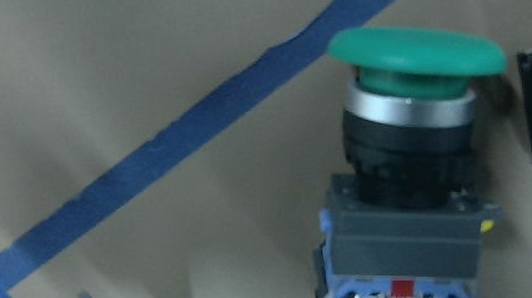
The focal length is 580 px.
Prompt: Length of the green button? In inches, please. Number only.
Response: 1.4

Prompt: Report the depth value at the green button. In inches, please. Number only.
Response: 4.6

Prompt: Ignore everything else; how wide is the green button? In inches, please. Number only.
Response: 0.6

